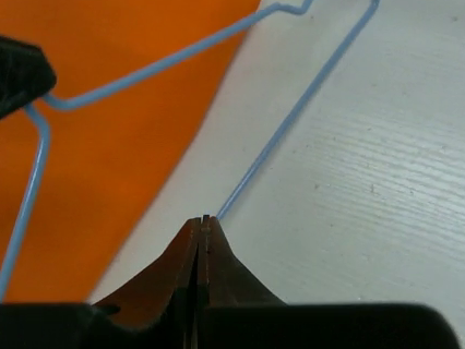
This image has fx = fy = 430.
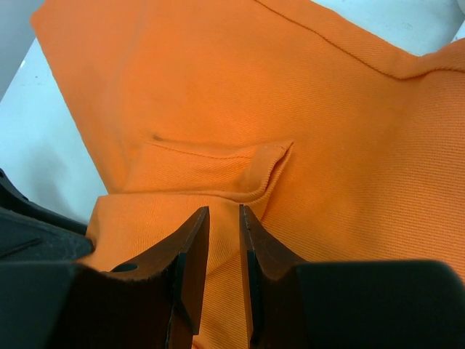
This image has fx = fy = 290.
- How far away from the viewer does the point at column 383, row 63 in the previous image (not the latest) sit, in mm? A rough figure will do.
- 266 mm
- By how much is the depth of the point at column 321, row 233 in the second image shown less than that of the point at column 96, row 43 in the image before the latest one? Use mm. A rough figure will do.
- 122 mm
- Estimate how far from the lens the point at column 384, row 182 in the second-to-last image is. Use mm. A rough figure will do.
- 249 mm
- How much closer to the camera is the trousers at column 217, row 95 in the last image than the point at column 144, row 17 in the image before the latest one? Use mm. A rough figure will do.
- 41 mm
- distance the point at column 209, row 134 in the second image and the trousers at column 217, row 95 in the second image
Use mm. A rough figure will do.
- 35 mm
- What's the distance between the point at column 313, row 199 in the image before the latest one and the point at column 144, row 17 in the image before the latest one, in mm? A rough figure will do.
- 160 mm
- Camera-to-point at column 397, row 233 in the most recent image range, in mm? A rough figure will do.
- 125 mm
